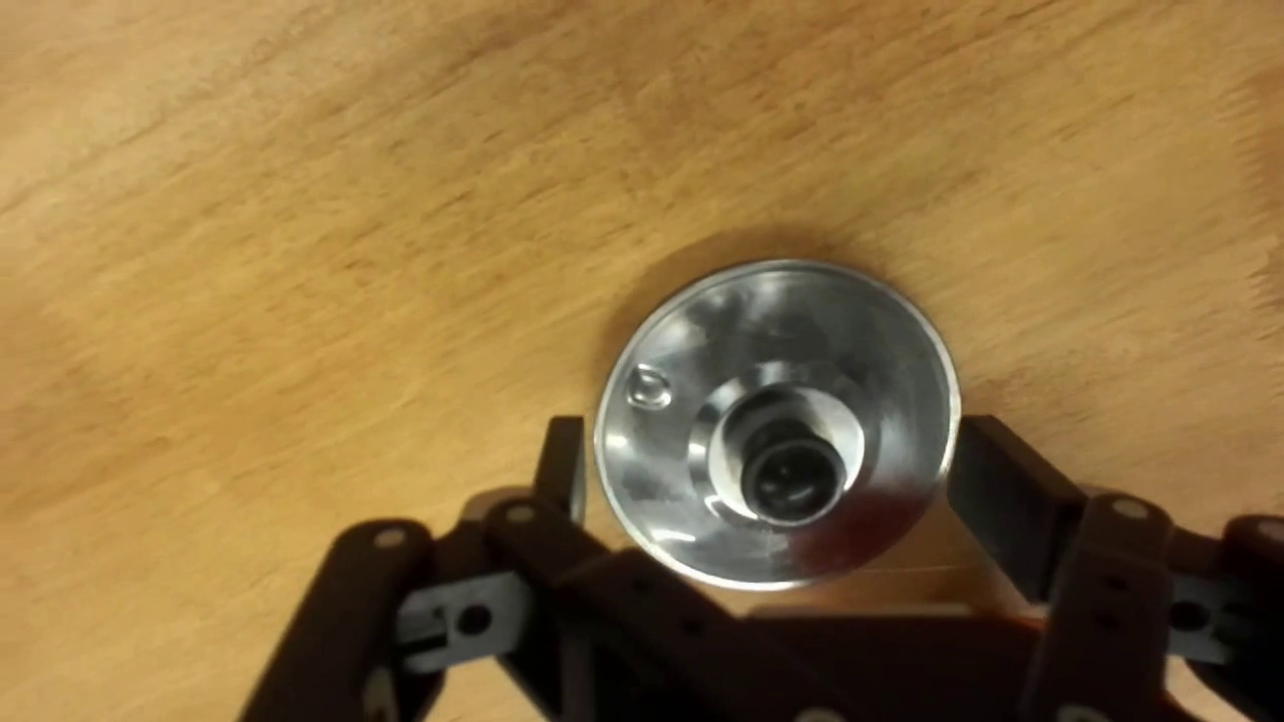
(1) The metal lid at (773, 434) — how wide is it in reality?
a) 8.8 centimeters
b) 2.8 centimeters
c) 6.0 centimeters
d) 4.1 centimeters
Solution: a
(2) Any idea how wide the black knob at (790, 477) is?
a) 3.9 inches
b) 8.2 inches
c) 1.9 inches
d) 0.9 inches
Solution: d
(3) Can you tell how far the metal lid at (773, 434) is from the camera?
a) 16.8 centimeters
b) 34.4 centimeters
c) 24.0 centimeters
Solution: a
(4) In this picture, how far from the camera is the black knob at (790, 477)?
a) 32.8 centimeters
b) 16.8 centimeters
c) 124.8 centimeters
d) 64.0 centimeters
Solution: b
